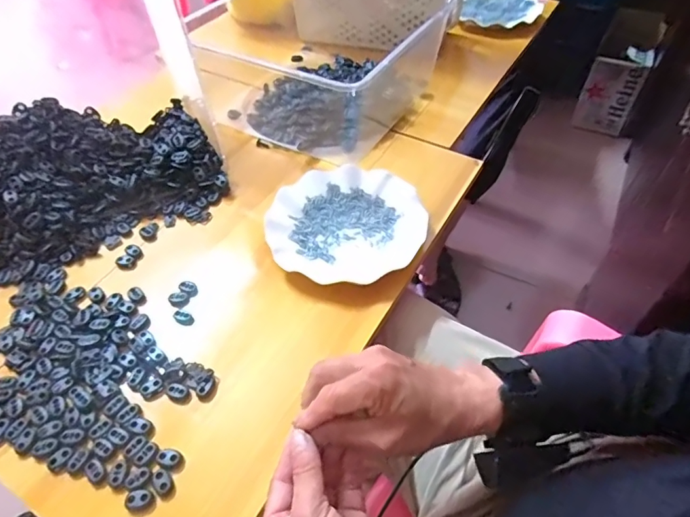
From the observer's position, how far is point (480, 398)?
346 mm

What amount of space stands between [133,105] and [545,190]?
3.705 feet

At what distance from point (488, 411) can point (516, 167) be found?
1.177m

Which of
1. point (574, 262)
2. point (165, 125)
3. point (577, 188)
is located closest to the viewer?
point (165, 125)

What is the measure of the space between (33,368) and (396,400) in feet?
1.181

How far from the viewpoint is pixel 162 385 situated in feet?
1.402

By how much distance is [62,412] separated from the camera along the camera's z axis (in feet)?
1.368

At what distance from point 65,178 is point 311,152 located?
31.1 cm

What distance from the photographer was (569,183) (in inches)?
54.32

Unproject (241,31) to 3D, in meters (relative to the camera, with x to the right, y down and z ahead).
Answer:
(-0.210, -0.461, 0.933)

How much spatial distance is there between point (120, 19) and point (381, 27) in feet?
1.401

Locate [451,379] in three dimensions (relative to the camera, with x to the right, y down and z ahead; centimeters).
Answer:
(8.3, 9.5, 35.9)

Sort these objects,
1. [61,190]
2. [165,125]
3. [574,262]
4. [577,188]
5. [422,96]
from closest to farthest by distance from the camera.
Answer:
[61,190] → [165,125] → [422,96] → [574,262] → [577,188]

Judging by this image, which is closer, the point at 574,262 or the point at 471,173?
the point at 471,173

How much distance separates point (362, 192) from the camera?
58.3cm

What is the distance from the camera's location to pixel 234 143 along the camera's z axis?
0.682 meters

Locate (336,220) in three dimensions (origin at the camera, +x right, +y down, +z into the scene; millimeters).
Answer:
(-11, -46, 558)

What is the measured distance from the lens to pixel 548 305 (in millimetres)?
1126

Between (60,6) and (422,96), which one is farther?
(422,96)

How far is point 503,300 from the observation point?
3.607 ft

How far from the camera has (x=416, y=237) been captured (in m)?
0.518

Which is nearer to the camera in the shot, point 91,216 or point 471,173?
point 91,216

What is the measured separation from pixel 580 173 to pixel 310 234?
3.778 ft
